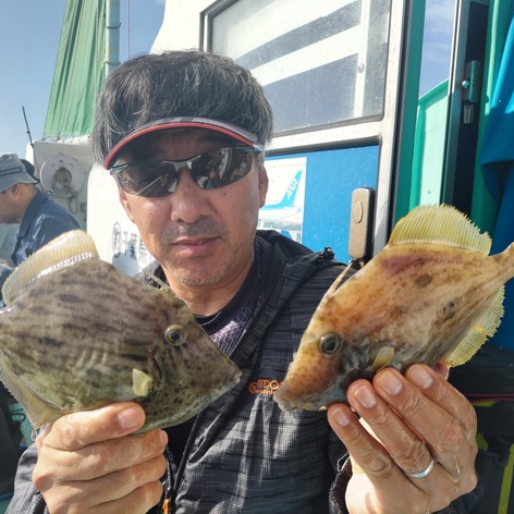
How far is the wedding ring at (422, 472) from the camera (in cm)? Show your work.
Edges: (406, 476), (435, 461)
Physical size ≈ 2.1 cm
Size in the image = √((435 - 406)² + (476 - 461)²) = 33 px
Focal length ≈ 520 px
Depth = focal length · physical size / size in the image = 520 · 2.1 / 33 = 33.1 cm
